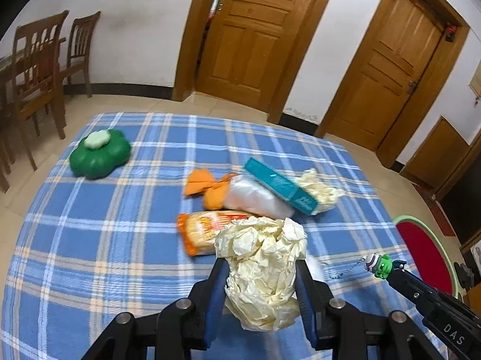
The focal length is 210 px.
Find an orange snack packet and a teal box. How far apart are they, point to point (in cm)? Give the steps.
Orange snack packet: at (198, 228), depth ≈ 18.5 cm
Teal box: at (287, 190), depth ≈ 20.0 cm
Difference in the image plane ≈ 9.0 cm
Depth difference = 20.0 - 18.5 = 1.5 cm
Total distance = sqrt(difference in the image plane^2 + depth difference^2) = sqrt(9.0^2 + 1.5^2) = 9.1 cm
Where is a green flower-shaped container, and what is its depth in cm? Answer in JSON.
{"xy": [94, 164], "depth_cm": 19.2}
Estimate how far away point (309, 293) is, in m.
0.09
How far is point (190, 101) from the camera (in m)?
1.64
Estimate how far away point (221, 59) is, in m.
1.56
